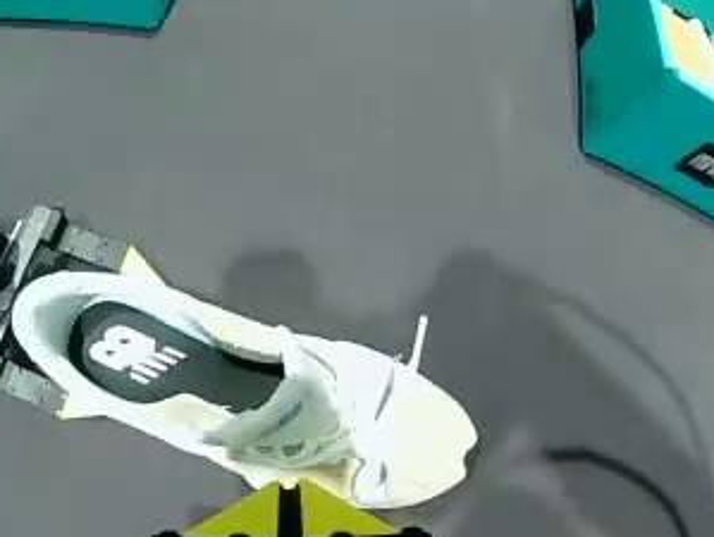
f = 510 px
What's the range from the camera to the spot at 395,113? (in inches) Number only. 16.0
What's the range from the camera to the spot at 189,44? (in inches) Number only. 15.9
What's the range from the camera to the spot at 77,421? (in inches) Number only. 12.4
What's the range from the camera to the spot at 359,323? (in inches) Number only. 14.2
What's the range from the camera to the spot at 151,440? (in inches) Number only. 12.6
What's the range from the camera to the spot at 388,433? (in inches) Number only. 11.7
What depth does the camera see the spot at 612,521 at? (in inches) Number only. 13.7
